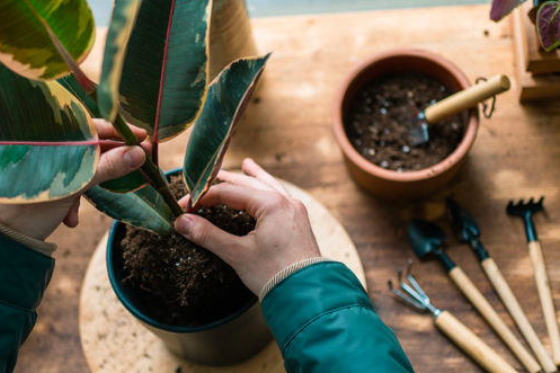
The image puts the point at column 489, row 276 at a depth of 85.1 cm.
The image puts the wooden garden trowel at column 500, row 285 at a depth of 84.3 cm.
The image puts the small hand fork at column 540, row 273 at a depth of 84.5 cm.
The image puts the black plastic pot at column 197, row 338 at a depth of 72.7 cm.
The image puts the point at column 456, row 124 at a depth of 88.6 cm.
